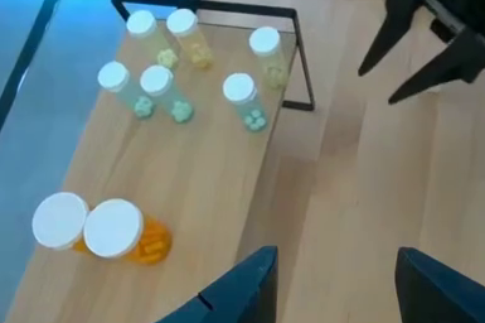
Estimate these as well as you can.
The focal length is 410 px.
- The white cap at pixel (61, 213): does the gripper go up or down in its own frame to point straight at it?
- down
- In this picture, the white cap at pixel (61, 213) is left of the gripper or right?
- left
